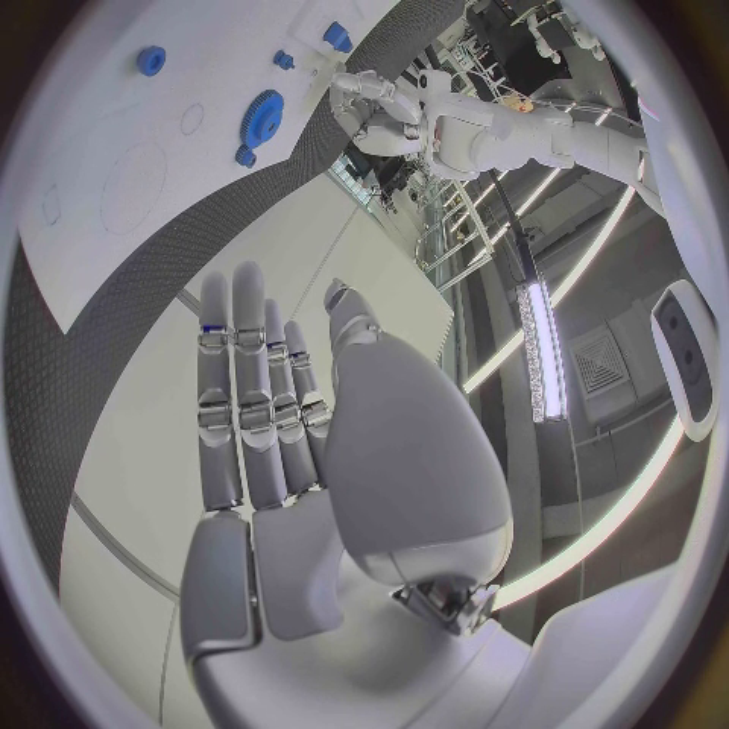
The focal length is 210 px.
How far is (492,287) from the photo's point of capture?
242.4 cm

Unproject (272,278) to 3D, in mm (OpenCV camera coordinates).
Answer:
(-421, -333, 925)

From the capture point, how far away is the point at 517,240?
0.53 meters

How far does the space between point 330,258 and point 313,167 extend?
1.946 feet

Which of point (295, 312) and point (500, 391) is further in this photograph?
point (500, 391)

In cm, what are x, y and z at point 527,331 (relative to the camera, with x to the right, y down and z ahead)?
(54.1, -8.0, 51.6)

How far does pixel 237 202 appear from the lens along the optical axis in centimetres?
24.5

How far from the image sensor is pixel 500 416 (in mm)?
1887

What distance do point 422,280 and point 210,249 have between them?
127.1 cm

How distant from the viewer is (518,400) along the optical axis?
174.9cm

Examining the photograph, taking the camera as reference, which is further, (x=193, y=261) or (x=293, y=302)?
(x=293, y=302)

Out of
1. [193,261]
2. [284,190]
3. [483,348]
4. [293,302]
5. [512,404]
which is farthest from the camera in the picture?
[483,348]

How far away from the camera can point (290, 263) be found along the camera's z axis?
957 millimetres

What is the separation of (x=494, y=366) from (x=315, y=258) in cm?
151.6

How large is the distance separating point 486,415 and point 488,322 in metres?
1.01

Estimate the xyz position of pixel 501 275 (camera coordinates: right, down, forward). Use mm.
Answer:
(1992, -971, 2321)

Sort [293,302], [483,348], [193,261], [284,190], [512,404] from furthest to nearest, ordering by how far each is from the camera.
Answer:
[483,348], [512,404], [293,302], [284,190], [193,261]

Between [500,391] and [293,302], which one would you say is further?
[500,391]

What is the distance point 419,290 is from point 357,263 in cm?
46.7

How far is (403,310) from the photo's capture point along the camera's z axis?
125.3cm

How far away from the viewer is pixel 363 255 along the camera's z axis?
3.624 feet

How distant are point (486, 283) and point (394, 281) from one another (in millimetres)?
2169

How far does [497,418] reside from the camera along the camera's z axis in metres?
1.91
